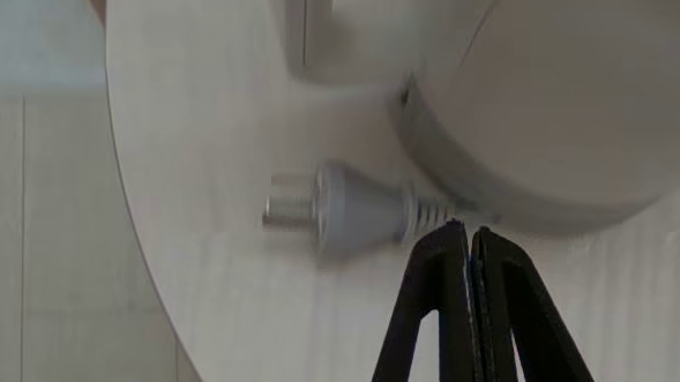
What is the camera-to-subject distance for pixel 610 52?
20.3 centimetres

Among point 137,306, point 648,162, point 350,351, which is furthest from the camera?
point 137,306

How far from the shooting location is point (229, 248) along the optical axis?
301 mm

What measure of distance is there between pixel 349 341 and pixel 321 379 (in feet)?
0.062

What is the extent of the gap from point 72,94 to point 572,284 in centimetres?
95.2

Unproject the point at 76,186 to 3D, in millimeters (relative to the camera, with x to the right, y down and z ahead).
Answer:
(-364, -3, 1089)

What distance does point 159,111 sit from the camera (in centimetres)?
31.3

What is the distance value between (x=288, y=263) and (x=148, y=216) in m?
0.057

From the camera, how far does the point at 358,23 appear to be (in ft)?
0.846

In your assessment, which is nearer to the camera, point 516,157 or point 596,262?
point 516,157

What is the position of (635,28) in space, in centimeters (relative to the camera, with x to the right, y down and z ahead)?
(7.6, -4.1, 19.2)

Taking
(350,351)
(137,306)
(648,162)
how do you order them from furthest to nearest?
(137,306)
(350,351)
(648,162)

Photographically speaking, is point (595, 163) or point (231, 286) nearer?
point (595, 163)

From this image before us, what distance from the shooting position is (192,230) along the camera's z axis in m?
0.301

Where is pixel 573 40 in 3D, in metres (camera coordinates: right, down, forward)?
(0.064, -0.041, 0.206)

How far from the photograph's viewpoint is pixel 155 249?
11.69 inches

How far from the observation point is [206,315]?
0.955 ft

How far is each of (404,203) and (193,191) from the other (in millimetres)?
84

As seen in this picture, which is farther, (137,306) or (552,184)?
(137,306)

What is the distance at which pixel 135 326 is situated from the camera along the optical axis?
104.2 cm

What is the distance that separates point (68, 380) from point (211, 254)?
0.820 meters

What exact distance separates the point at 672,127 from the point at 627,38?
0.132 ft

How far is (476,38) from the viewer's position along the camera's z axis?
9.12 inches
